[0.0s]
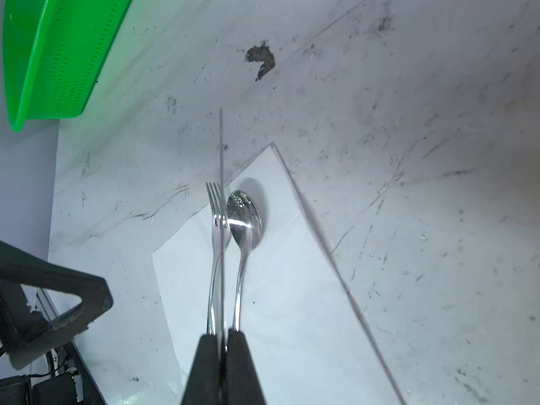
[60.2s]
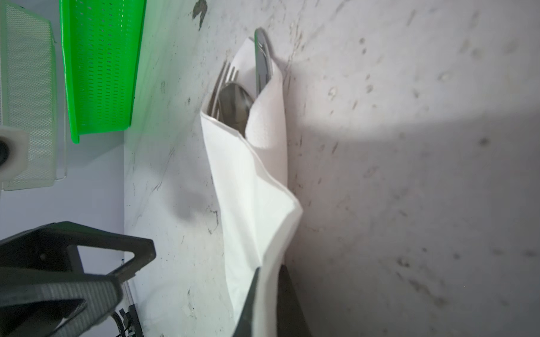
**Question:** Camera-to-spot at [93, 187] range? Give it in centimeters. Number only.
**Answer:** 57.0

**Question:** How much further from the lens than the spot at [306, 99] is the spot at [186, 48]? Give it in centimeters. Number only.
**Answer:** 10.6

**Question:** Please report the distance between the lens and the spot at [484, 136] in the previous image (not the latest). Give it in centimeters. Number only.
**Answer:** 15.3

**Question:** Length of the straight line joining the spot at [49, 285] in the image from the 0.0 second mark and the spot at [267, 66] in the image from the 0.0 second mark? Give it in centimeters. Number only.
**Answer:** 19.6

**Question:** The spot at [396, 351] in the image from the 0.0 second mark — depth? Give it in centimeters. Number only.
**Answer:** 17.7

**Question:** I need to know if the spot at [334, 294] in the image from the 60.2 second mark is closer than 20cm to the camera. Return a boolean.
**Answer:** true

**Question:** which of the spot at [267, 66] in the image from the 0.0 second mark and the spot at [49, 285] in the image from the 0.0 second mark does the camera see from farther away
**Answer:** spot at [267, 66] in the image from the 0.0 second mark

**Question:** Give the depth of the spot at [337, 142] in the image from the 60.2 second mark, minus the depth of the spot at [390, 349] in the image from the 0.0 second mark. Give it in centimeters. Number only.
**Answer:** -10.1

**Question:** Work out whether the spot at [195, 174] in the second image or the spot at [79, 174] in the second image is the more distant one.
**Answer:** spot at [79, 174] in the second image

